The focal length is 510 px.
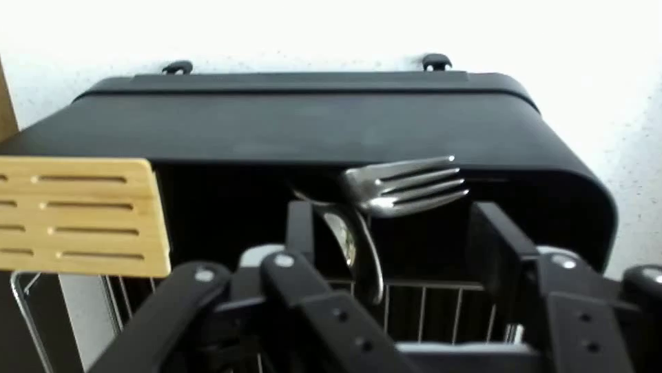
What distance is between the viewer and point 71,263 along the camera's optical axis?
244 millimetres

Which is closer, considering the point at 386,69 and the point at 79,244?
the point at 79,244

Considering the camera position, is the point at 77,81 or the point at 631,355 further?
the point at 77,81

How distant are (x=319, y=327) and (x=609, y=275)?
0.440m

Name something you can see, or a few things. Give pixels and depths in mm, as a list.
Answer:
- slotted wooden lid (60, 214): 232 mm
- dark caddy (295, 126): 252 mm
- spoon (361, 252): 232 mm
- fork (405, 187): 211 mm

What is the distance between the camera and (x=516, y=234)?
148mm

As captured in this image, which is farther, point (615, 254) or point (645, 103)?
point (615, 254)

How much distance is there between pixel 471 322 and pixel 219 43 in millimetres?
279

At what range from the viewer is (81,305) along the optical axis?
0.508 meters

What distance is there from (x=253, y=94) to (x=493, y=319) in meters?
0.232

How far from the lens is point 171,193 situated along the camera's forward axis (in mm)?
229

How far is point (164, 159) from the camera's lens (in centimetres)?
21.9

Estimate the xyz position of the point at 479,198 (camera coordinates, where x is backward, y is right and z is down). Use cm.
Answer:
(-21.6, 6.2, 0.5)

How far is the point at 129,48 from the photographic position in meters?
0.386

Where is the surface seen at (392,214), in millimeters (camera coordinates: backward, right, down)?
(-214, 26, 12)

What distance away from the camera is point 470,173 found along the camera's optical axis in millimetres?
206

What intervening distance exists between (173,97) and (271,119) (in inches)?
3.23

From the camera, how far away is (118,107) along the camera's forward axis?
0.956ft
